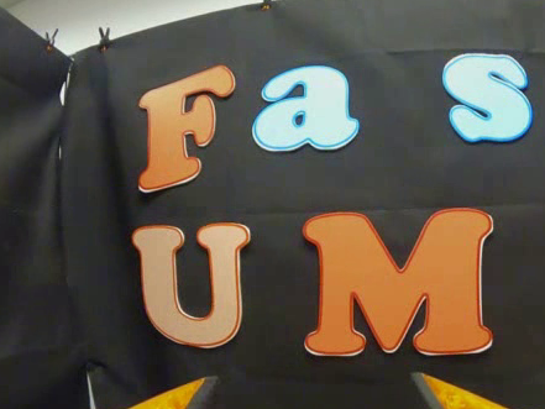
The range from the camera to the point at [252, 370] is 769 millimetres.
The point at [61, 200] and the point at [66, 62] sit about 553 millimetres from each other.
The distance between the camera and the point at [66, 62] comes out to 1137 millimetres.
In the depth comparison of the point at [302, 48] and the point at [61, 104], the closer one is the point at [302, 48].
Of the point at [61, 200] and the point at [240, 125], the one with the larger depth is the point at [61, 200].
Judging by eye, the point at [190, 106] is 957 millimetres from the camera.
